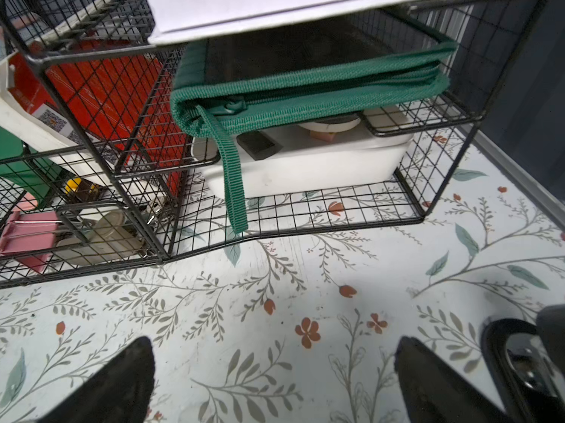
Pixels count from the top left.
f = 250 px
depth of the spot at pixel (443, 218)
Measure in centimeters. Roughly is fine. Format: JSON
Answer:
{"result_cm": 23}
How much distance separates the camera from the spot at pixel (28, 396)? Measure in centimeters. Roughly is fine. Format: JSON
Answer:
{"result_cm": 16}
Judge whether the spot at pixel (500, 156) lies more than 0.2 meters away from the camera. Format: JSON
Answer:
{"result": true}
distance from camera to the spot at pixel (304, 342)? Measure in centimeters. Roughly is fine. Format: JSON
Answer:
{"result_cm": 17}
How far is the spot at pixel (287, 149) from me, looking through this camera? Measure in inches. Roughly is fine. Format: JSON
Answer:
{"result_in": 8}
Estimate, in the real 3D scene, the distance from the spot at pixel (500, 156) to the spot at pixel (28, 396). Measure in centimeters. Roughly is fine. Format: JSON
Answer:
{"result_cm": 51}
